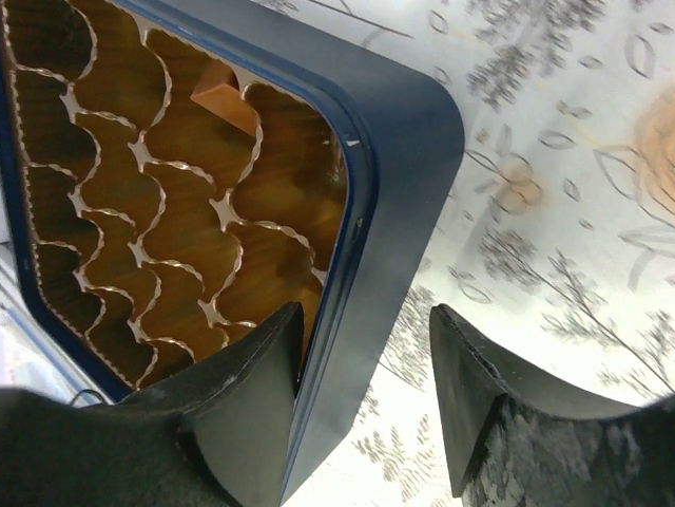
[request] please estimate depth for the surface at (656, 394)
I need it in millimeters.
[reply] 129
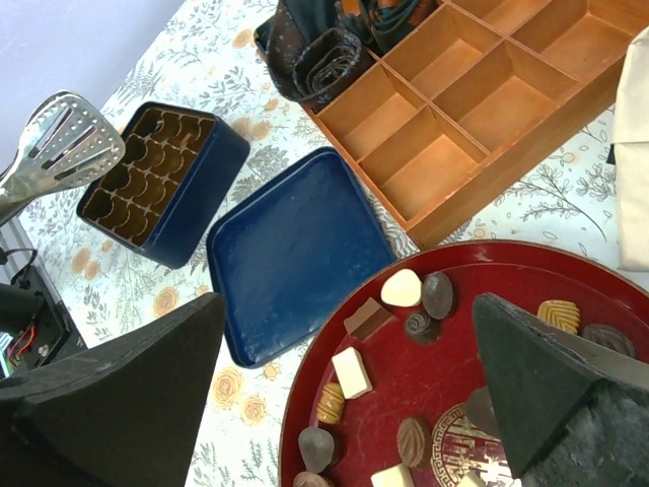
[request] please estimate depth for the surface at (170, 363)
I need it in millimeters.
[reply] 107
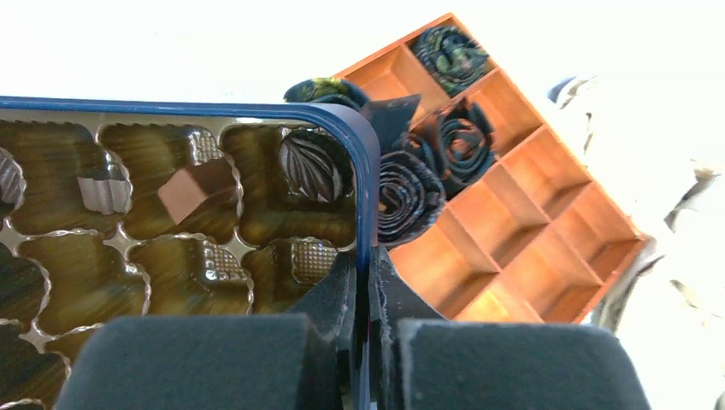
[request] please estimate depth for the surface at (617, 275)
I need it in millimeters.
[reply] 385
